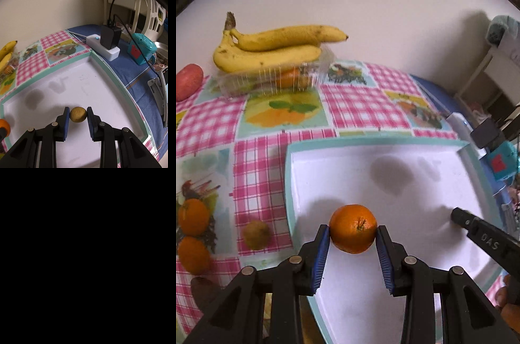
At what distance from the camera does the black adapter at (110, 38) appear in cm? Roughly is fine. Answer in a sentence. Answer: In camera coordinates, the black adapter at (110, 38) has a depth of 17 centimetres.
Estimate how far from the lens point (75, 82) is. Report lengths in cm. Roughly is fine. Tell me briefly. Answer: Point (75, 82) lies at roughly 18 centimetres from the camera.
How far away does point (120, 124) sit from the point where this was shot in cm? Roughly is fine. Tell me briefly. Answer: Looking through the camera, point (120, 124) is about 13 centimetres away.
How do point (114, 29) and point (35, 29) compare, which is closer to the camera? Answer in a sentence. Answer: Of the two, point (114, 29) and point (35, 29), the one nearest the camera is point (114, 29).
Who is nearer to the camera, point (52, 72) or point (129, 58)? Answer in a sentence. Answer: Of point (52, 72) and point (129, 58), nearest the camera position is point (52, 72).
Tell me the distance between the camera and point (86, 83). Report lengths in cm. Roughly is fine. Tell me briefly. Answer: The scene depth at point (86, 83) is 18 centimetres.
